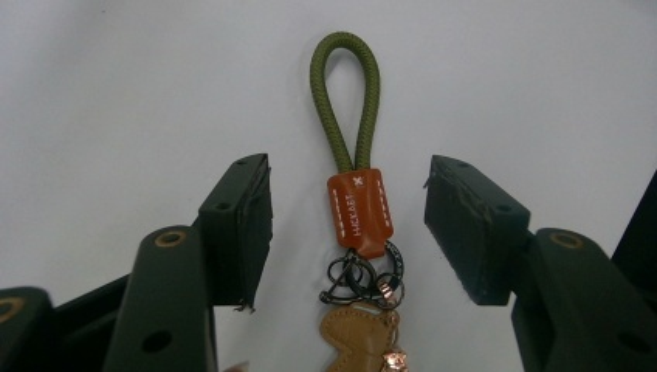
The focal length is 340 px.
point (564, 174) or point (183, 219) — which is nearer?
point (183, 219)

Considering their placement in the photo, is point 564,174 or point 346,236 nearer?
point 346,236

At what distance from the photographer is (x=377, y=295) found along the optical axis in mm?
151

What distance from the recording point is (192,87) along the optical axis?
15.9 cm

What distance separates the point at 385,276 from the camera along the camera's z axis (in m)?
0.154

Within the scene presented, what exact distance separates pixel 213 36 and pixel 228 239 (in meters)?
0.125

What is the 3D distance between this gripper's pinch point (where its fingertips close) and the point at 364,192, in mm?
45

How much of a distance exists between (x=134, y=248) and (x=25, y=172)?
0.059m

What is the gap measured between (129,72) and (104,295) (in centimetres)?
12.7

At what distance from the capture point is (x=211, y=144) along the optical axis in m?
0.158

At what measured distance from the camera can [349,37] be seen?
0.158 meters

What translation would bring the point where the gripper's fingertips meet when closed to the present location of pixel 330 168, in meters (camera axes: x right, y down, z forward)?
(-0.004, -0.004, 0.055)

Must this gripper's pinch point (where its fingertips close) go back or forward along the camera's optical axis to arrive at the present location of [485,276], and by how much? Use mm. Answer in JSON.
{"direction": "back", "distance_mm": 28}

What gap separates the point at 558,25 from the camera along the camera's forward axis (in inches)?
7.13

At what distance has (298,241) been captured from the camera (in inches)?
6.22

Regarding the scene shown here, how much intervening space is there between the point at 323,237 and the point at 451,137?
82mm

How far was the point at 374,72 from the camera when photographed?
160mm

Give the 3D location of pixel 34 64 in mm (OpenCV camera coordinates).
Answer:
(-135, -56, 154)

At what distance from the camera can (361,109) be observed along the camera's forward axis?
0.167 meters

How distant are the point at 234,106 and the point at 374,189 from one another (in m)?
0.077

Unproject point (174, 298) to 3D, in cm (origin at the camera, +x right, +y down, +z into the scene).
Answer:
(-2.7, 1.9, 5.8)

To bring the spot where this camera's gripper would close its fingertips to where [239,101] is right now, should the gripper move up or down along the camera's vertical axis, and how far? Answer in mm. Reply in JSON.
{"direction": "up", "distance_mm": 36}

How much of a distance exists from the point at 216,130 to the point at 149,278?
4.24 inches

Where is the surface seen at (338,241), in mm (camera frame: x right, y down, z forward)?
(4, 25, 151)
